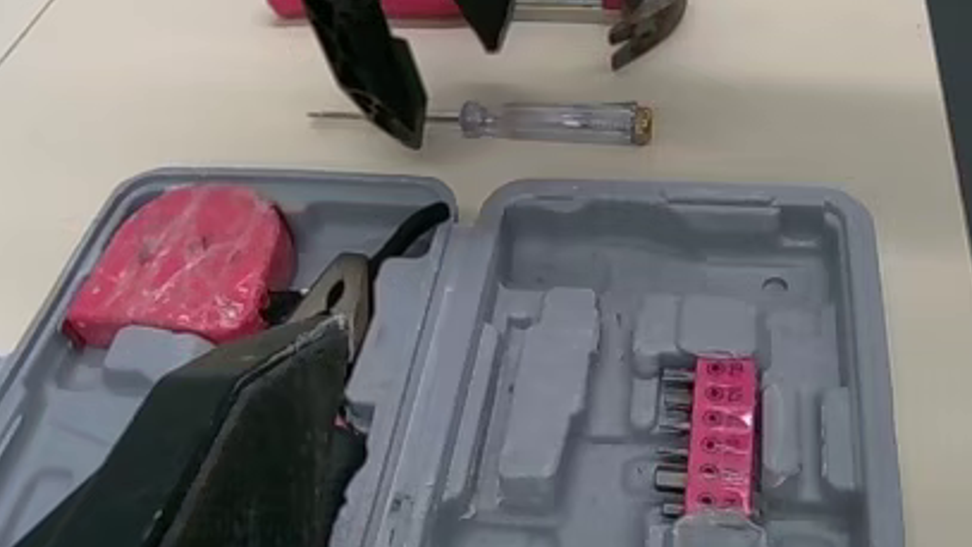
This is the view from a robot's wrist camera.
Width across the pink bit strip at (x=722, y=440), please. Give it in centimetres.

1.5

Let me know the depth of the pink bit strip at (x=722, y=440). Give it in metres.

0.235

